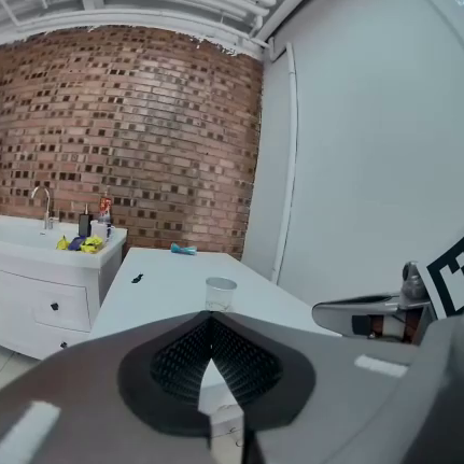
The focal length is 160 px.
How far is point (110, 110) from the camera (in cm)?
79.2
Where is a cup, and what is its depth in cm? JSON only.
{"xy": [215, 304], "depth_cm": 34.5}
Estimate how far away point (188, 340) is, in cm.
8.0
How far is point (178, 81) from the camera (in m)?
0.88
